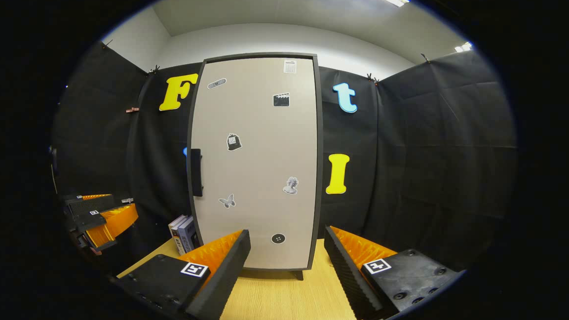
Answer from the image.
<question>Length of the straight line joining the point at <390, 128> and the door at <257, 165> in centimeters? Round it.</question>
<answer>90 cm</answer>
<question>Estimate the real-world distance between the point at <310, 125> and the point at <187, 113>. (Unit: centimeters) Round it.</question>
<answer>80 cm</answer>
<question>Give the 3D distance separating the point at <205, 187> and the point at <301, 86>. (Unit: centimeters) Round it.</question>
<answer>40 cm</answer>
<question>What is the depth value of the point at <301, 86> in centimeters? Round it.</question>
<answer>38 cm</answer>
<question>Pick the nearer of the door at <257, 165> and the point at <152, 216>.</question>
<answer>the door at <257, 165></answer>
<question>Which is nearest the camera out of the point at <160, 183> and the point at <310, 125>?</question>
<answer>the point at <310, 125></answer>
